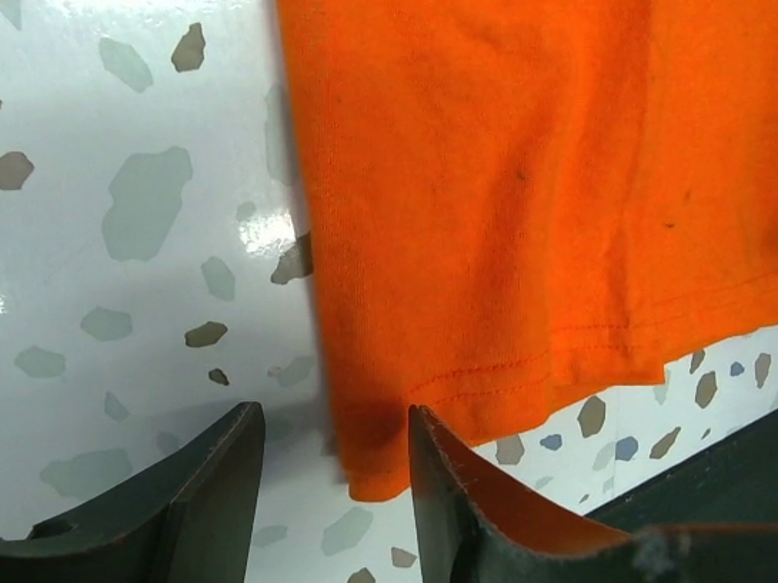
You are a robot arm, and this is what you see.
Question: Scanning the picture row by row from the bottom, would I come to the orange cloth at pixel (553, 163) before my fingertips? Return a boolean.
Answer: false

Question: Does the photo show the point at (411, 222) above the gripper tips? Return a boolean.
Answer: true

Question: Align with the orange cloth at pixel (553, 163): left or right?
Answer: right

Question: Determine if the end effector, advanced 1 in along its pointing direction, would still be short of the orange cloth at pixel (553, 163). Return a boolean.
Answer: true

